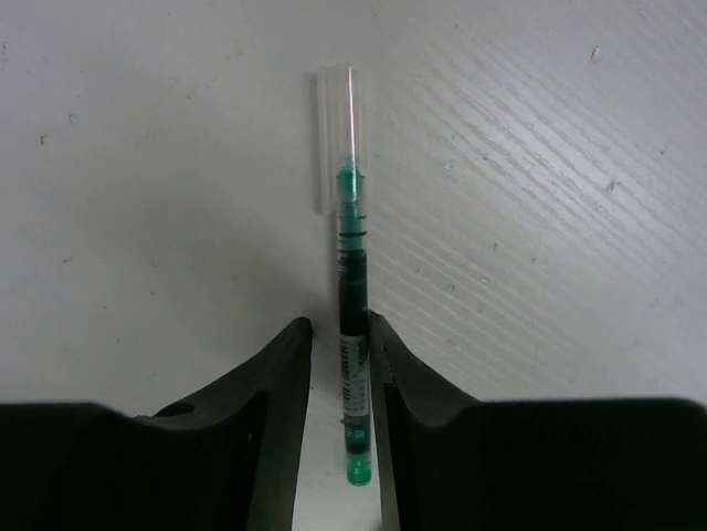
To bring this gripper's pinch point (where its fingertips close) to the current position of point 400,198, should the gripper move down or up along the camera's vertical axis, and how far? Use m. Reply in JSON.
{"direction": "up", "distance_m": 0.042}

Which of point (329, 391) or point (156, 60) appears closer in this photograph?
point (156, 60)

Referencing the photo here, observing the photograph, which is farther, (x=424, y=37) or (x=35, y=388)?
(x=35, y=388)

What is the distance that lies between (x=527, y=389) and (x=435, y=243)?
0.07m

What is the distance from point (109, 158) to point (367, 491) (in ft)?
0.49

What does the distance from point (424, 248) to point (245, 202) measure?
0.198 feet

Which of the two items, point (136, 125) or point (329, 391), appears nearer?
point (136, 125)

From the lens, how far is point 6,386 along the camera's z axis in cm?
15.3

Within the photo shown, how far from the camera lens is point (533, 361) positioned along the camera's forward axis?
15.6 centimetres

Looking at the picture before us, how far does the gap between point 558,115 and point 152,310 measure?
0.483ft

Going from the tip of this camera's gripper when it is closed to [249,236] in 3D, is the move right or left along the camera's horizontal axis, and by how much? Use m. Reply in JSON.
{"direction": "left", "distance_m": 0.030}

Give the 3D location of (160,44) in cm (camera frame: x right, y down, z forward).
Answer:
(-5.8, -6.7, 12.9)

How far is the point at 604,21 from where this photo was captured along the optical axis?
130 mm

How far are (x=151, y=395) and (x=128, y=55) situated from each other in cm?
11.2

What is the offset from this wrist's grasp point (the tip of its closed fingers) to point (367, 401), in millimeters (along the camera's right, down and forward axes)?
(9, 26, 1)

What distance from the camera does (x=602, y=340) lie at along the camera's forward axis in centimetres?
15.5

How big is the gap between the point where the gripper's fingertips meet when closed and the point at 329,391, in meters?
0.03

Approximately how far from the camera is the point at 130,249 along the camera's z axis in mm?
143

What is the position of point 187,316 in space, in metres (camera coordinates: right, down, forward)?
(-0.058, 0.016, 0.149)

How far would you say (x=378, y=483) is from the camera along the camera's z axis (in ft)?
0.55

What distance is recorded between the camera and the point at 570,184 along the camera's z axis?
0.14m

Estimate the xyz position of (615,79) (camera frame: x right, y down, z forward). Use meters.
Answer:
(0.081, -0.059, 0.134)

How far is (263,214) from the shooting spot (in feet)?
0.46

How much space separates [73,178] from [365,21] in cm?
10.3

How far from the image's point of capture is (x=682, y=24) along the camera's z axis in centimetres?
13.1
